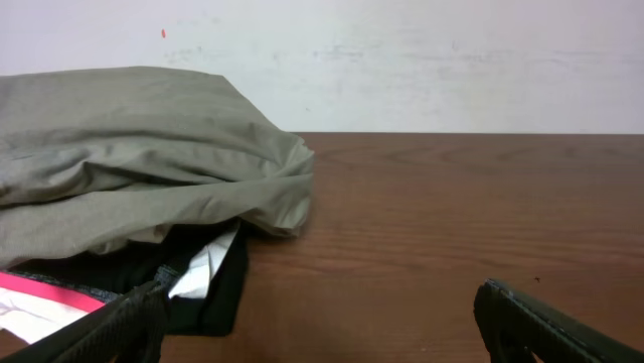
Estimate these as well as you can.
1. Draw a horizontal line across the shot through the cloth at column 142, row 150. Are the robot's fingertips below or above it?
below
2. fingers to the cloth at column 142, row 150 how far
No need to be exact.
17 centimeters
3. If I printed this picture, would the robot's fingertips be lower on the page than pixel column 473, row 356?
no
